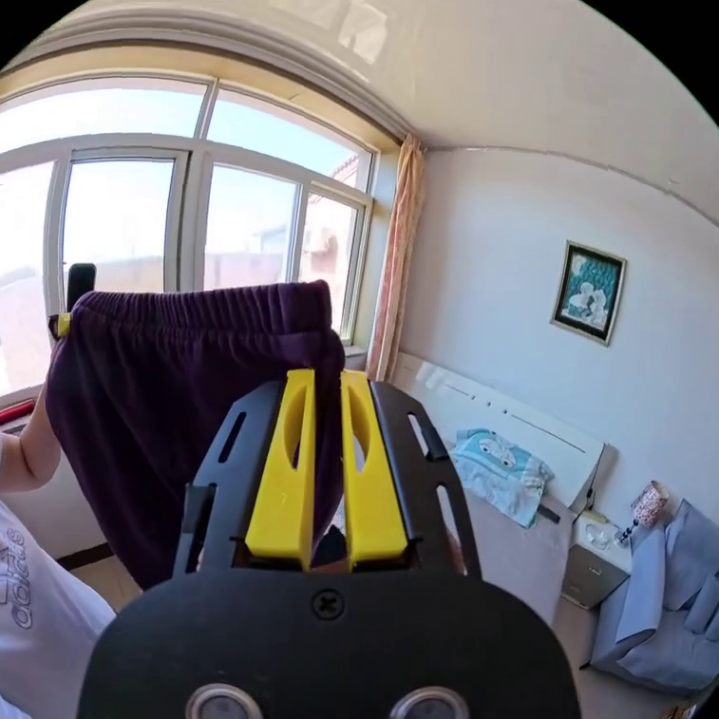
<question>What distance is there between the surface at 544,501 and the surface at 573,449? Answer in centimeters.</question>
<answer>Roughly 44.2 cm.</answer>
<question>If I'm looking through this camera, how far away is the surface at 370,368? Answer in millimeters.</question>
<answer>Roughly 2377 mm.</answer>
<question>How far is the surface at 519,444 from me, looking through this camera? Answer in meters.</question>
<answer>Roughly 1.835 m.</answer>
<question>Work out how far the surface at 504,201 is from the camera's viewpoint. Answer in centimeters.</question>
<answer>Roughly 186.9 cm.</answer>
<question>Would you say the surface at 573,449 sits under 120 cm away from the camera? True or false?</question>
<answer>False.</answer>
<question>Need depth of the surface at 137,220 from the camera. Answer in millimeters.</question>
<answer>Roughly 1035 mm.</answer>
